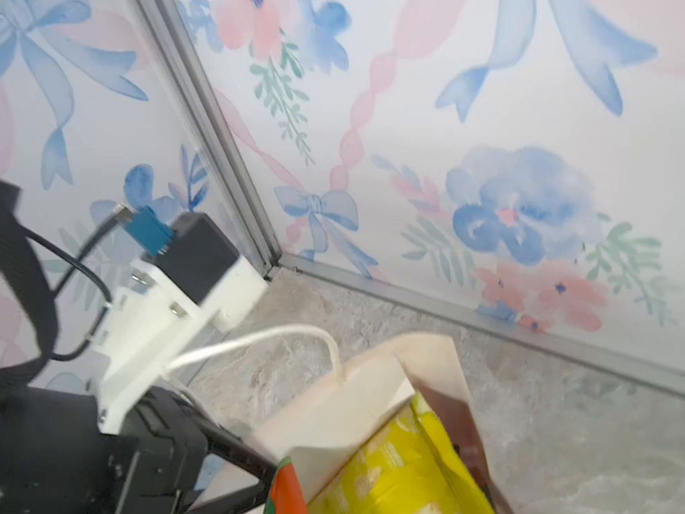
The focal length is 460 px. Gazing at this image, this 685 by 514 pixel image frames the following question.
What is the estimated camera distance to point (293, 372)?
1.922ft

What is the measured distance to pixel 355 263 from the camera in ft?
2.26

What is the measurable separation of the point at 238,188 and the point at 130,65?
19.5cm

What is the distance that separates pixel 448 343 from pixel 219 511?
143 millimetres

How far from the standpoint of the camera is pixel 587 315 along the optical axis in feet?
1.66

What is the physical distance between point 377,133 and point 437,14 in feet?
0.44

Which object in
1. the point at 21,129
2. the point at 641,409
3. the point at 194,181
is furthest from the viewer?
the point at 194,181

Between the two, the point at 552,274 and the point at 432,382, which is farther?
the point at 552,274

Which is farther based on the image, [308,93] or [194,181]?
[194,181]

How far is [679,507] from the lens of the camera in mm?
380

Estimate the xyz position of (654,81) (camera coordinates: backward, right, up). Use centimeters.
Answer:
(-34.8, 22.6, 11.7)

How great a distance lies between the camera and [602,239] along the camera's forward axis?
1.457ft

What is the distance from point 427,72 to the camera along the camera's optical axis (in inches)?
17.53

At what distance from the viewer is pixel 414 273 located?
0.63 meters

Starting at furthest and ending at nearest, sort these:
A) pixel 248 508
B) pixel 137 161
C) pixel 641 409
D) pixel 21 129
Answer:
pixel 137 161
pixel 21 129
pixel 641 409
pixel 248 508

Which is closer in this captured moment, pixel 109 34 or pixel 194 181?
pixel 109 34

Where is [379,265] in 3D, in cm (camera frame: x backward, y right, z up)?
(-66.1, 5.1, -1.5)

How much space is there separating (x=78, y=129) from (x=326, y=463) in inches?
17.81

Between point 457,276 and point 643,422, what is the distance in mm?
250

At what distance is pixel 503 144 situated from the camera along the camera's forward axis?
0.44 metres

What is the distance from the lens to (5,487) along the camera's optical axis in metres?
0.16

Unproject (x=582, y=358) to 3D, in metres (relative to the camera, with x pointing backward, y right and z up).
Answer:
(-0.509, 0.272, -0.109)

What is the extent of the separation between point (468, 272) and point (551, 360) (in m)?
0.14
